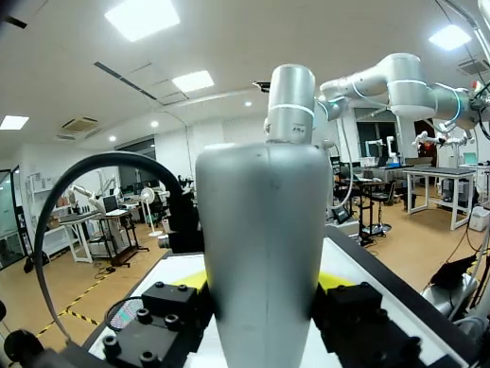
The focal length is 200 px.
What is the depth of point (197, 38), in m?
1.660
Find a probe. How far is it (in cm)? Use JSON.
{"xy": [263, 263], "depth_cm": 7.5}
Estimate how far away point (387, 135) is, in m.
5.075
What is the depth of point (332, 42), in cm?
200.3
